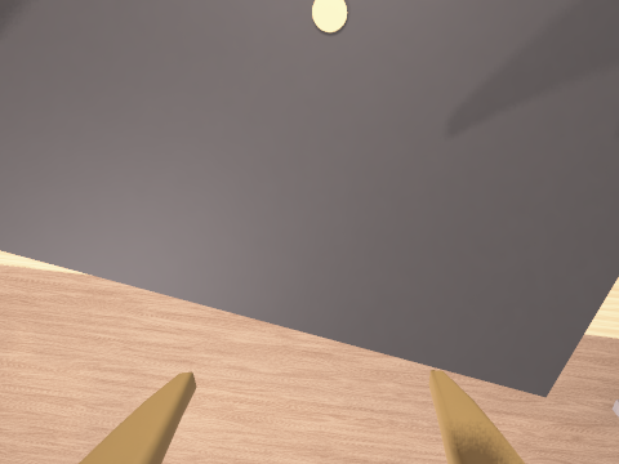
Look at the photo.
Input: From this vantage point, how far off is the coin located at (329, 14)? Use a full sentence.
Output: The distance from the camera to the coin located at (329, 14) is 195mm.
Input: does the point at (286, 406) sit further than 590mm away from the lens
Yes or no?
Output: Yes.
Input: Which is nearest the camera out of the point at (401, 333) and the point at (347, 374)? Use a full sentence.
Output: Of the two, the point at (401, 333) and the point at (347, 374), the one nearest the camera is the point at (401, 333).
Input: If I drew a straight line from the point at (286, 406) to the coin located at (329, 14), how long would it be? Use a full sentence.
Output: The coin located at (329, 14) lies at a distance from the point at (286, 406) of about 1214mm.
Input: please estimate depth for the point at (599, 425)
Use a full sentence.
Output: The image puts the point at (599, 425) at a depth of 1108mm.
